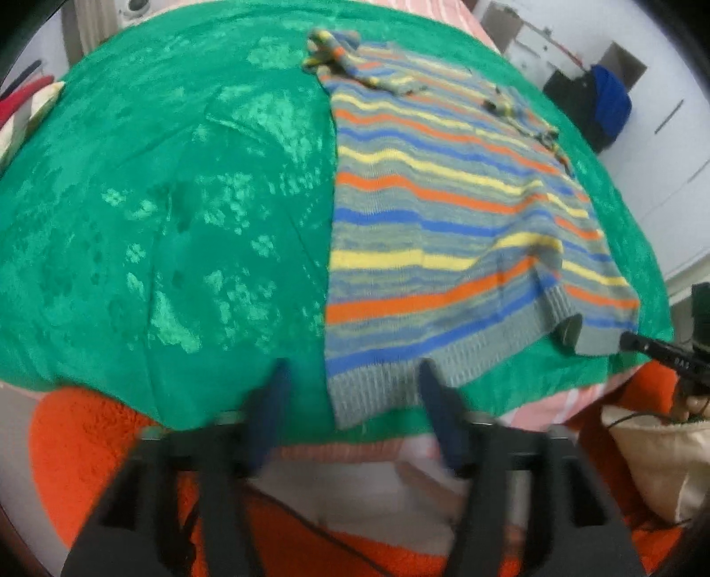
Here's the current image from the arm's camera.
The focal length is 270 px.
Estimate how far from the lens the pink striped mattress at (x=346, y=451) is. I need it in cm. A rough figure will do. About 13 cm.
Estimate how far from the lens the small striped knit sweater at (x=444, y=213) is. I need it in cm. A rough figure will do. About 18 cm.
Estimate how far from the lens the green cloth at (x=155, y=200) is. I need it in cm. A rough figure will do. About 14 cm.
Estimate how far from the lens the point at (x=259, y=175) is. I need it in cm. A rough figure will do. About 16 cm.
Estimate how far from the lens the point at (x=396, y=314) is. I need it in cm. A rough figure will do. About 15 cm.
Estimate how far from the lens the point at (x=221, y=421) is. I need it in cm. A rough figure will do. About 7 cm.
